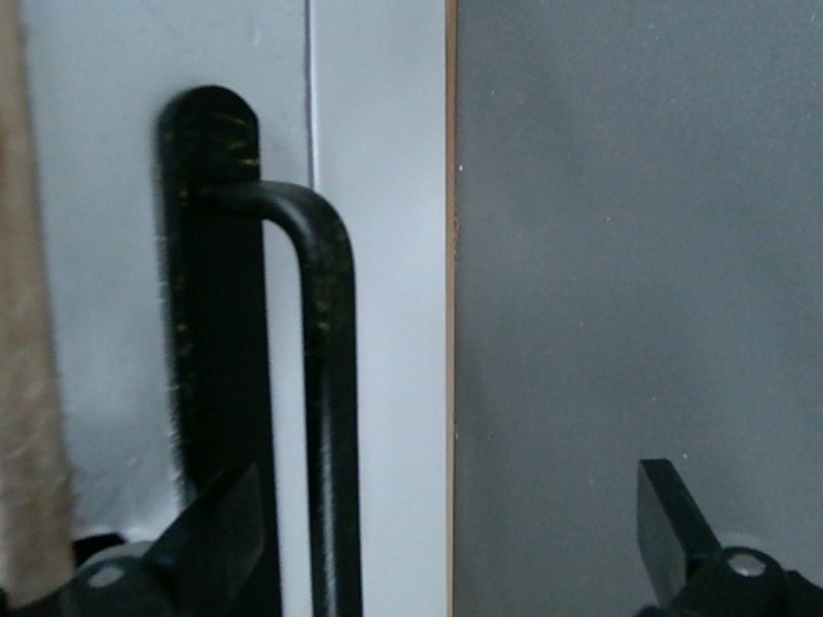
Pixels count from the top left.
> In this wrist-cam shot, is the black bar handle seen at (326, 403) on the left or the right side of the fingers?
Left
